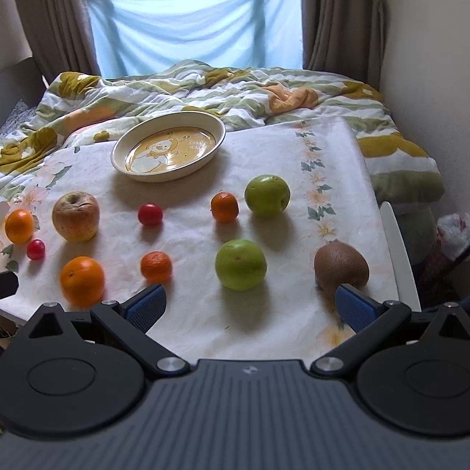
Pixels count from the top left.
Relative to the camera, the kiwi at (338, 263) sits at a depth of 0.246 m.
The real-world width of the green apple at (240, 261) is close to 0.048 m.
